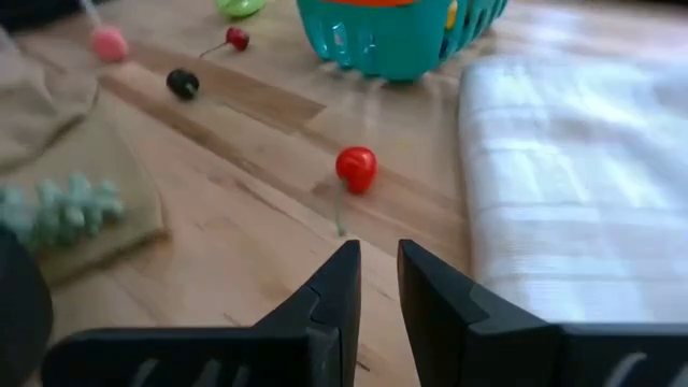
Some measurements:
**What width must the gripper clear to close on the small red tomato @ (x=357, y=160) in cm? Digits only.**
2.4

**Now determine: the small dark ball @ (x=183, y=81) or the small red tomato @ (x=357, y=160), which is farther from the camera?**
small dark ball

